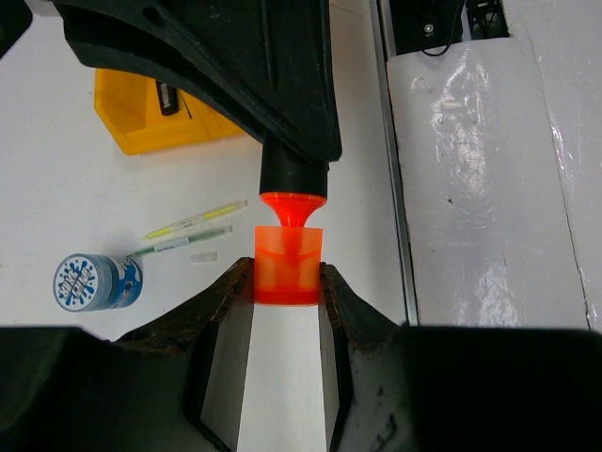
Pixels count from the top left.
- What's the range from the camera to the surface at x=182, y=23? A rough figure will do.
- Looking through the camera, the surface at x=182, y=23 is about 13 centimeters away.
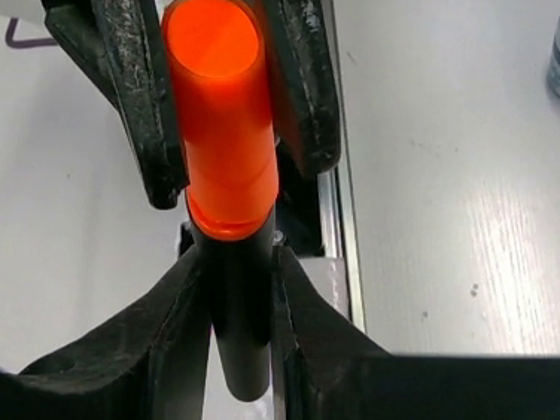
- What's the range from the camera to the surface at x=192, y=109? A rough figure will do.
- Looking through the camera, the surface at x=192, y=109 is about 9 centimeters away.
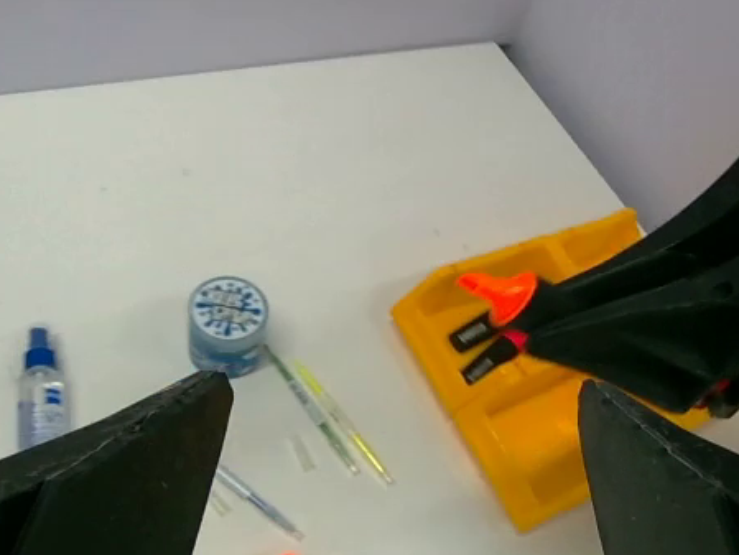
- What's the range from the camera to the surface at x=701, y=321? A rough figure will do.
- Looking through the camera, the surface at x=701, y=321 is about 25 centimeters away.
